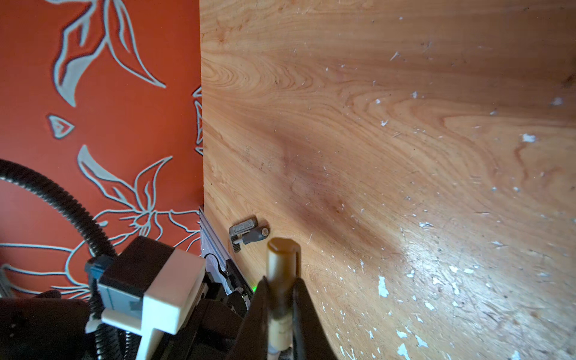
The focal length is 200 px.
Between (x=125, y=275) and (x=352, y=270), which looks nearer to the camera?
(x=125, y=275)

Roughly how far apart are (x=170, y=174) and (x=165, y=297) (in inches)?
20.18

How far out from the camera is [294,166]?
263 mm

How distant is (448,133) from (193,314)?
228 mm

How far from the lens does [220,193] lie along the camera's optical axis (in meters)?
0.481

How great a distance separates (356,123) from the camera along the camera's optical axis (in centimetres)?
18.7

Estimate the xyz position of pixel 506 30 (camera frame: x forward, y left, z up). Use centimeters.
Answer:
(11.1, -12.4, 7.4)

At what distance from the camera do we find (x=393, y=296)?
0.184 meters

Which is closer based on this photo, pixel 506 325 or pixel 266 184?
pixel 506 325

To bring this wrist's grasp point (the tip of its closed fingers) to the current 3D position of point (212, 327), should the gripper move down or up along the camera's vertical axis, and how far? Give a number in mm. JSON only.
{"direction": "down", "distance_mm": 62}

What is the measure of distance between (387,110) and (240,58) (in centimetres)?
25.4

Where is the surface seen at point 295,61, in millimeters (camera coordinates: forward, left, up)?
(235, -16, 123)

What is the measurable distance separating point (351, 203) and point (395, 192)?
0.149 feet

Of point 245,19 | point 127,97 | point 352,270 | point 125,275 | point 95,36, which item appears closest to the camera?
point 125,275

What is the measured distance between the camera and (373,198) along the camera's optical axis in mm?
185

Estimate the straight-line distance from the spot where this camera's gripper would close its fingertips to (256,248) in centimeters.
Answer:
30.3

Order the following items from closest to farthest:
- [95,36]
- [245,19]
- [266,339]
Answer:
[266,339] → [245,19] → [95,36]

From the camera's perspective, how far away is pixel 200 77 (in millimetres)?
510

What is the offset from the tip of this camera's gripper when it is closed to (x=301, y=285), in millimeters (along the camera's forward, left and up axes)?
(-9, -9, 7)

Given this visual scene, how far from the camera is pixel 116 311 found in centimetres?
11.5

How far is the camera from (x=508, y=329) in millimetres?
129

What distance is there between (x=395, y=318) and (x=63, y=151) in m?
0.610

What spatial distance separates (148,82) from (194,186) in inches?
10.97

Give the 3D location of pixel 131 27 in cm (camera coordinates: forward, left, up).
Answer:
(40.0, 29.8, 27.2)

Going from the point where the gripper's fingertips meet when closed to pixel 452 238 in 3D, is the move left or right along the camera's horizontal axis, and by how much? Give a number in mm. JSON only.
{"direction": "right", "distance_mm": 123}

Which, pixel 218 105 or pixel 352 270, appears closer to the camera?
pixel 352 270

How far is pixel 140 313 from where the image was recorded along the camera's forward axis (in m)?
0.111
